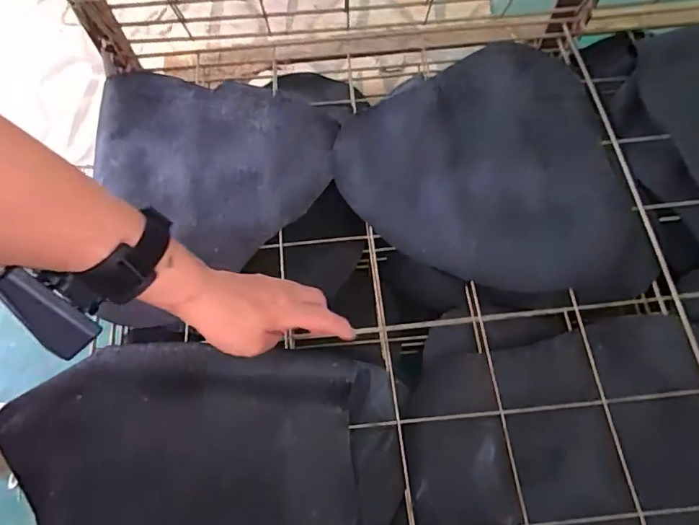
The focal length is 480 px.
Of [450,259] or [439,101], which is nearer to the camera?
[450,259]

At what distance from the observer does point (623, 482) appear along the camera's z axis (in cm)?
43.6

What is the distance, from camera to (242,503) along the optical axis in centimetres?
42.8

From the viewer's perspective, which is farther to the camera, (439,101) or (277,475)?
(439,101)

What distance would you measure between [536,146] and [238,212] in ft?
1.198

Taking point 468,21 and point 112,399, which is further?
point 468,21

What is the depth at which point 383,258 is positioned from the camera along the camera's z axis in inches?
22.81

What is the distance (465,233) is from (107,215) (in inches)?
14.17

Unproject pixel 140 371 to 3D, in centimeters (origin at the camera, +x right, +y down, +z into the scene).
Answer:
(-19.9, 10.4, 45.8)

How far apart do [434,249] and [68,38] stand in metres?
0.987

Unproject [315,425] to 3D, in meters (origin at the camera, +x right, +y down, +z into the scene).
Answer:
(-0.032, 0.151, 0.444)

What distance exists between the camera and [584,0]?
2.007 feet

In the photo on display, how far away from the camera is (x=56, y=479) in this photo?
1.400 ft

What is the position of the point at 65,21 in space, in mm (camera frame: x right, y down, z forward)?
(-600, -509, 1013)

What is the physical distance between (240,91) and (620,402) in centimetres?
56.2

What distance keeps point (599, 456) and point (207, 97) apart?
596 millimetres

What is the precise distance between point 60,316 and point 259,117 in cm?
36.3

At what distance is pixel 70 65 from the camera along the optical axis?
0.939 m

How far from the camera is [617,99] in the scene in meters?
0.630

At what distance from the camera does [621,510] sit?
1.398 feet

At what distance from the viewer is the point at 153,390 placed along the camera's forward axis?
17.92 inches
